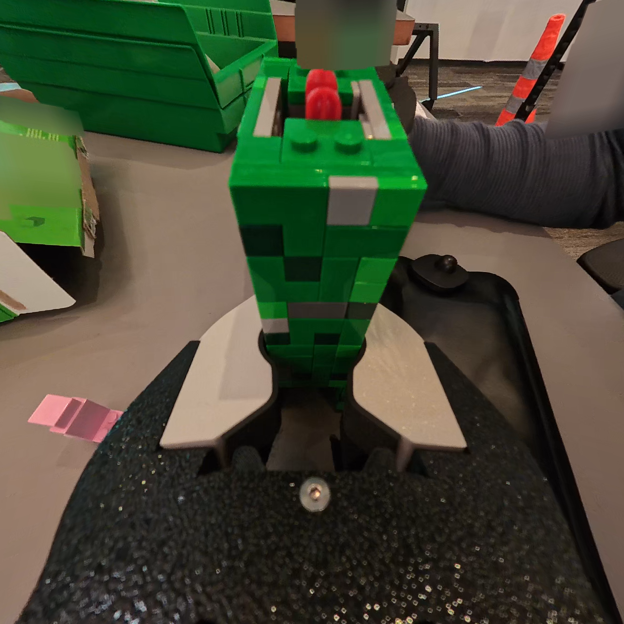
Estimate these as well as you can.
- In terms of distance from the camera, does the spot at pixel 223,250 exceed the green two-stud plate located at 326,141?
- yes
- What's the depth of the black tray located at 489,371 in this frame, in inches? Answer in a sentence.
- The black tray located at 489,371 lies at roughly 6.7 in from the camera.
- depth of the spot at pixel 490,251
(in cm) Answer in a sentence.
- Looking through the camera, the spot at pixel 490,251 is about 25.1 cm away.
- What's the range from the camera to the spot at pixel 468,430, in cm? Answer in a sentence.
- The spot at pixel 468,430 lies at roughly 6.5 cm from the camera.
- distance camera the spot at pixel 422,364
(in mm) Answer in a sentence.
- The spot at pixel 422,364 is at a depth of 84 mm.
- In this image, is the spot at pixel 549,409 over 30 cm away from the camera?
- no
